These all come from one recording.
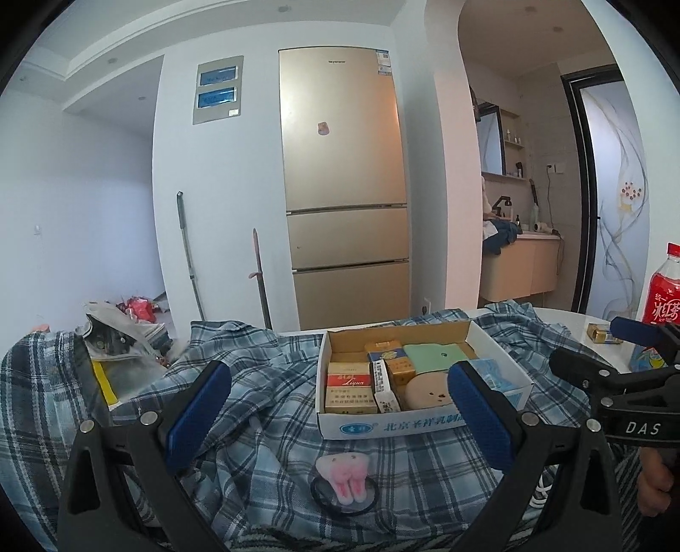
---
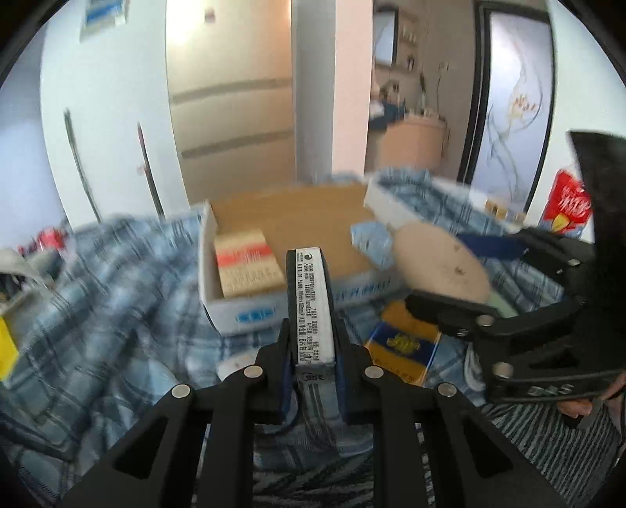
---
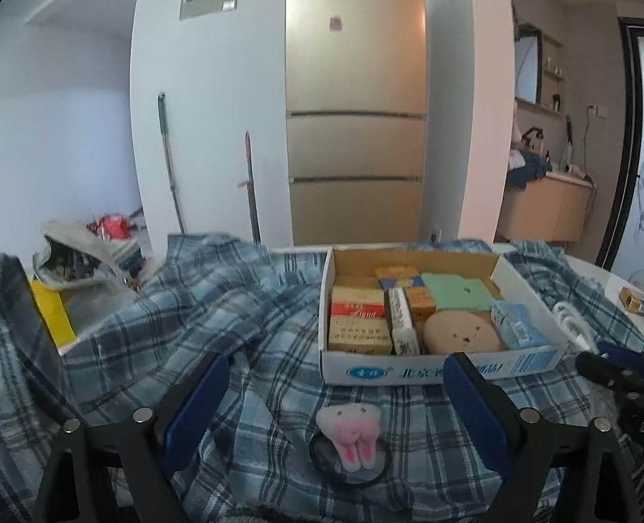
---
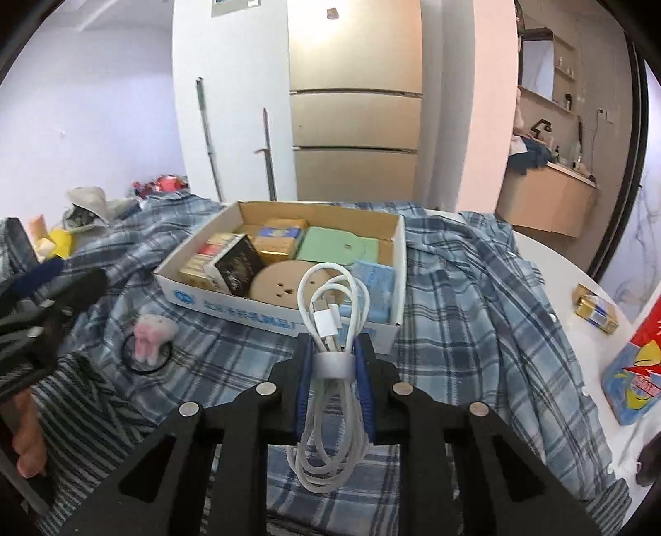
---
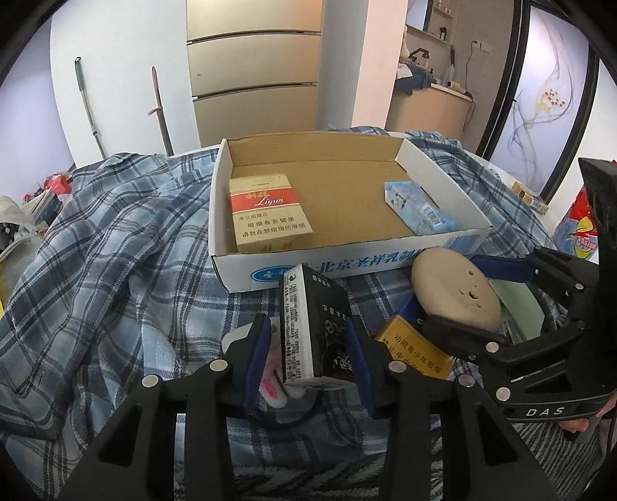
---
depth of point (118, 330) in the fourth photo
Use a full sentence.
The depth of point (118, 330) in the fourth photo is 7.4 inches.
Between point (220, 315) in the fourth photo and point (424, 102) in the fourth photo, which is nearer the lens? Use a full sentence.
Comparing point (424, 102) in the fourth photo with point (220, 315) in the fourth photo, the nearer to the camera is point (220, 315) in the fourth photo.
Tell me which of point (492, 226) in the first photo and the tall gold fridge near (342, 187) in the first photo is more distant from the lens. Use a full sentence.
Measured from the camera, the farther of point (492, 226) in the first photo and the tall gold fridge near (342, 187) in the first photo is point (492, 226) in the first photo.
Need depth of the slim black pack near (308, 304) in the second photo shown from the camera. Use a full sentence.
From the lens, the slim black pack near (308, 304) in the second photo shown is about 4.2 inches away.
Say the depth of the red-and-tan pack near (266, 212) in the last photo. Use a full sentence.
Relative to the camera, the red-and-tan pack near (266, 212) in the last photo sits at a depth of 7.1 inches.
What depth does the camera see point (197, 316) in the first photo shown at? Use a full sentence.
The distance between the lens and point (197, 316) in the first photo shown is 62.8 inches.
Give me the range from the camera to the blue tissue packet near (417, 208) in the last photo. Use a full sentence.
Seen from the camera, the blue tissue packet near (417, 208) in the last photo lies at a depth of 8.0 inches.
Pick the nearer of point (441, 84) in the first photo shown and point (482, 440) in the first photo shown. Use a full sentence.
Of point (441, 84) in the first photo shown and point (482, 440) in the first photo shown, the one in front from the camera's view is point (482, 440) in the first photo shown.
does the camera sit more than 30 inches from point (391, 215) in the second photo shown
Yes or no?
No.
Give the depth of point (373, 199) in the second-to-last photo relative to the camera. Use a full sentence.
Point (373, 199) in the second-to-last photo sits 42.8 inches from the camera.
